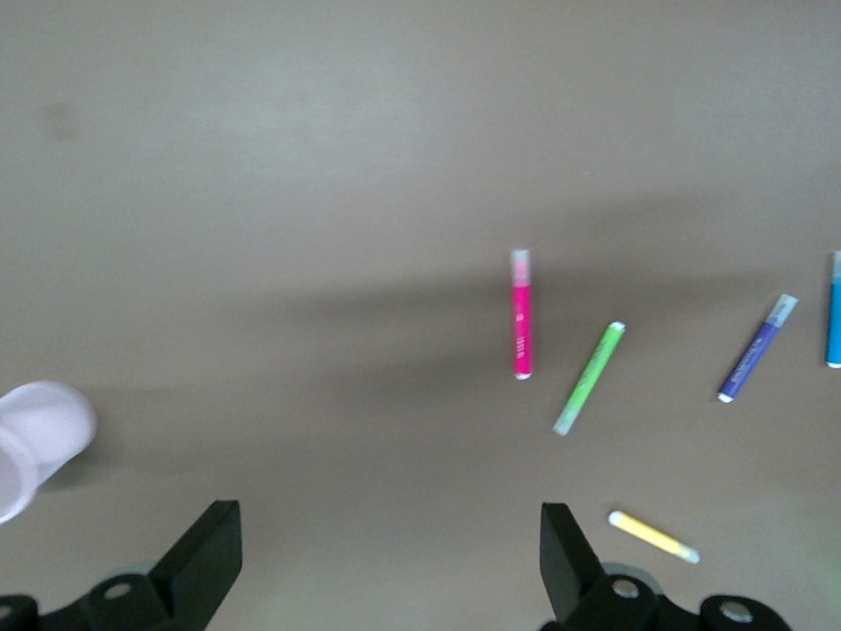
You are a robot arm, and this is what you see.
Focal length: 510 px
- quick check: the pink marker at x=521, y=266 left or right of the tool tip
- Going by the photo, right.
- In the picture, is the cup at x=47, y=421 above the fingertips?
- Yes.
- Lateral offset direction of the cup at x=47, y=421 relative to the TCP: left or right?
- Going by the photo, left.
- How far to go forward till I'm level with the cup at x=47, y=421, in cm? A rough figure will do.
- 27 cm more.
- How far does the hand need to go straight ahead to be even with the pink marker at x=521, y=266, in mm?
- About 346 mm along the axis.
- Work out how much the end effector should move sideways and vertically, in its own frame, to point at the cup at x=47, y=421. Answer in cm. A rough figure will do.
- Move 32 cm to the left and 5 cm down.
